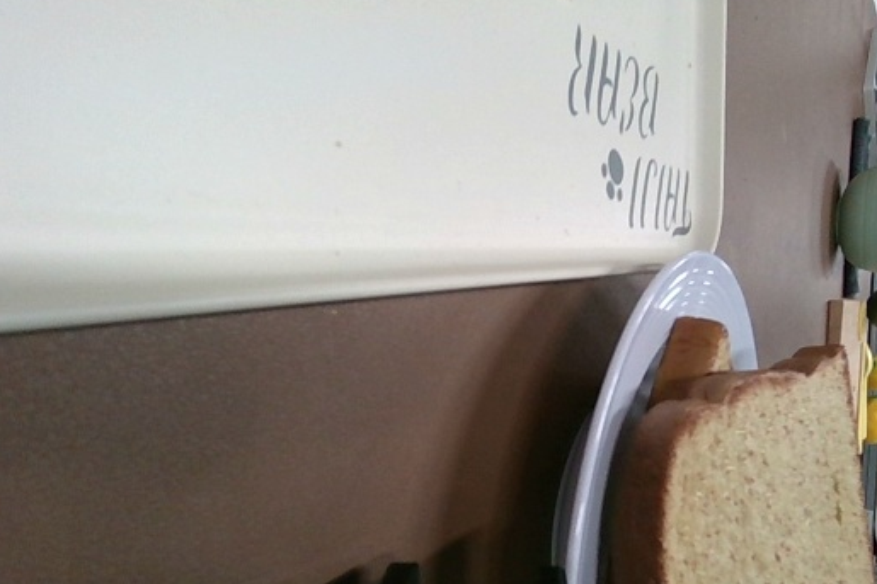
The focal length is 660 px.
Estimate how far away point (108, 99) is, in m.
0.10
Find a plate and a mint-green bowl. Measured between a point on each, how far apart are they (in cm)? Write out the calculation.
Plate: at (695, 285), depth ≈ 24.7 cm
Mint-green bowl: at (865, 206), depth ≈ 77.9 cm
Offset in the image plane ≈ 38.6 cm
Depth offset = 77.9 − 24.7 = 53.2 cm
Distance = √(offset in the image plane² + depth offset²) = √(38.6² + 53.2²) = 65.7 cm
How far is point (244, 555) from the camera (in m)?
0.13
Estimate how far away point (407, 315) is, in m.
0.16
